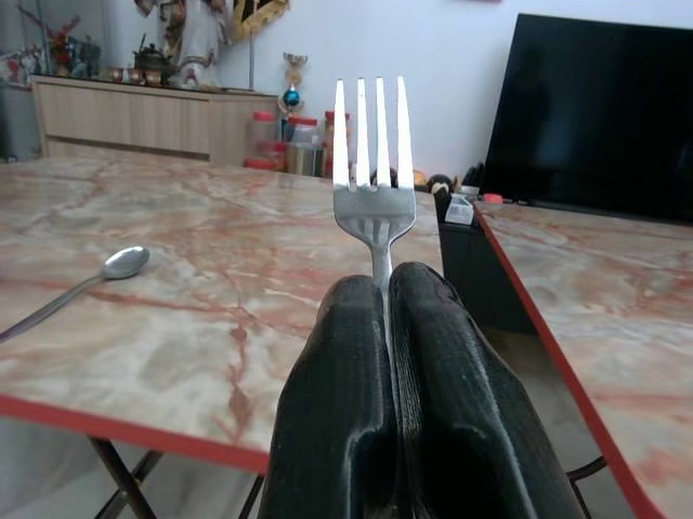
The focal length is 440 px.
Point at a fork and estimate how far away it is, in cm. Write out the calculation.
Position in the image: (376, 215)
Edge pixels: (336, 217), (415, 214)
Size in pixels = √((415 − 336)² + (217 − 214)²) = 79 px
Actual size ≈ 2.3 cm
Distance from the camera = focal length × actual size / size in pixels = 440 × 2.3 / 79 = 12.8 cm
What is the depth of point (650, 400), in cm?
36.3
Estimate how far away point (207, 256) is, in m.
0.56
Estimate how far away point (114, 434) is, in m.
0.29
